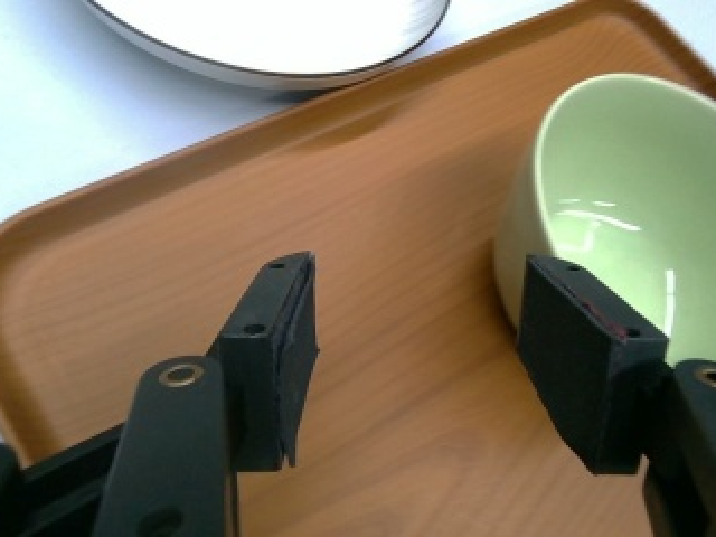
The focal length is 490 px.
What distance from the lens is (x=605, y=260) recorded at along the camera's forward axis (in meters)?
0.210

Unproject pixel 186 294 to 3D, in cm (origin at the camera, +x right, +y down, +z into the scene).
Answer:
(-5.9, 0.9, 16.8)

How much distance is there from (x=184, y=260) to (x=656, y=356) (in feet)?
0.483

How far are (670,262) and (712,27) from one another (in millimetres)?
238

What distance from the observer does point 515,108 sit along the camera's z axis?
24.6 cm

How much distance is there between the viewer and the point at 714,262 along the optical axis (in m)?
0.194

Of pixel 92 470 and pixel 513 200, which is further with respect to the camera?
pixel 513 200

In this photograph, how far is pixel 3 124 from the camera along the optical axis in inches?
7.00

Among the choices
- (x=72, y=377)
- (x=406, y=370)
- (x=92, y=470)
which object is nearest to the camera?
(x=92, y=470)

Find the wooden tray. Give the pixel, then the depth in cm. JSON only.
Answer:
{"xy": [177, 224], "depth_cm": 17.7}

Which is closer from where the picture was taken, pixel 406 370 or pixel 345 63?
pixel 406 370

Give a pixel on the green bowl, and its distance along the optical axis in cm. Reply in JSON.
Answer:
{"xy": [681, 224], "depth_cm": 20.1}

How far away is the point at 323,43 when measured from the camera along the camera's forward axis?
226 millimetres

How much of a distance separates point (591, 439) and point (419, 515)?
0.099 m

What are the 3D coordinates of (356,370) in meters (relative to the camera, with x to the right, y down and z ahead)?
(0.000, 0.036, 0.172)

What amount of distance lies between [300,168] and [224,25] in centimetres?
7.8

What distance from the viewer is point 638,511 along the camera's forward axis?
177mm

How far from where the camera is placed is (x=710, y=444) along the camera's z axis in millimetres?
55

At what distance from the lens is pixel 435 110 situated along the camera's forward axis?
0.232m
